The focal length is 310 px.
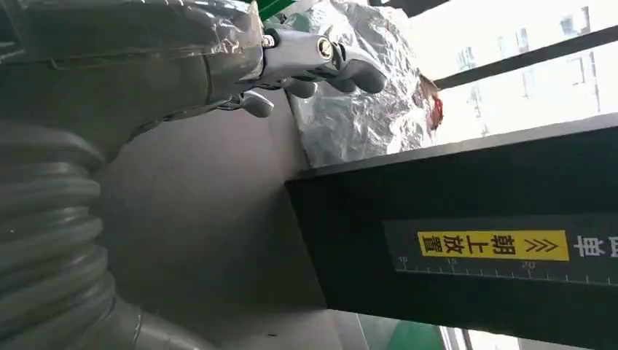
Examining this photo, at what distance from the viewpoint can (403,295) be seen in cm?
28.5

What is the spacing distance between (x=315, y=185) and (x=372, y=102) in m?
0.163

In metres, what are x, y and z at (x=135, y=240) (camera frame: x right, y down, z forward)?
(-0.116, 0.042, 0.201)

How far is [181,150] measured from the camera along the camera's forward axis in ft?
0.781

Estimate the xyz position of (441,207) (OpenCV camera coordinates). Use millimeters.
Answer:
(98, 24, 241)

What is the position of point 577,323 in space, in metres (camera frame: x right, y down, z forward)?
(0.181, 0.102, 0.213)

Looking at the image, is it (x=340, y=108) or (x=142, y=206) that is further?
(x=340, y=108)

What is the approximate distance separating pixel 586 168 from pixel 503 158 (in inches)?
1.71

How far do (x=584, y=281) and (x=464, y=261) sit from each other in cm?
7.2

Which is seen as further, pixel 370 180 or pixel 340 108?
pixel 340 108

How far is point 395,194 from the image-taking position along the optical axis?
0.851 feet

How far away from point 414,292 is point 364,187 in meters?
0.105

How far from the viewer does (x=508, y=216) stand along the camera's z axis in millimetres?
216

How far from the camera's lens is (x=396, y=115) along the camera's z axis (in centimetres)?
43.2

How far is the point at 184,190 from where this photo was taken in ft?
0.768

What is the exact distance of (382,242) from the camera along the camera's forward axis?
0.919 ft

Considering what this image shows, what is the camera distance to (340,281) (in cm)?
32.2

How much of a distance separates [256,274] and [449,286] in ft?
0.539

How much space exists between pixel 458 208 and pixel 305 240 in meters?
0.159

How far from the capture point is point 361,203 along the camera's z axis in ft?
0.920

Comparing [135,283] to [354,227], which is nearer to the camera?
[135,283]
